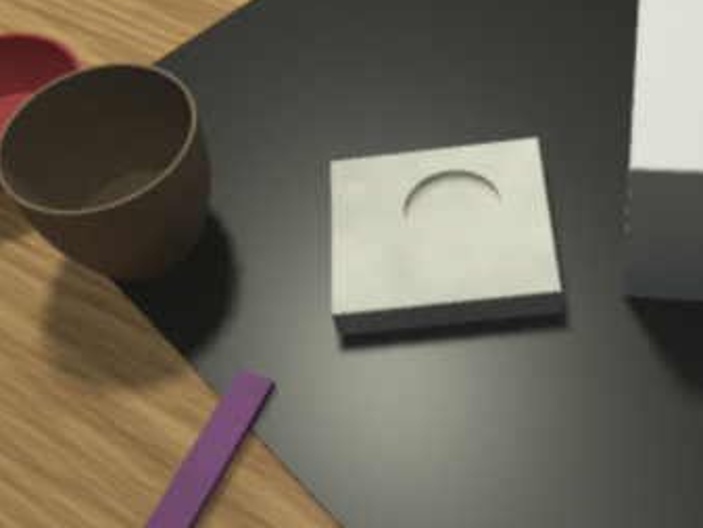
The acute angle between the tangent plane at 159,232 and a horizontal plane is 81 deg.
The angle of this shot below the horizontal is 52 deg.
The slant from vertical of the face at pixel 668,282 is 0 deg.
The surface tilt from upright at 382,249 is 90 deg.
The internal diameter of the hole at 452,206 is 1.6 in.
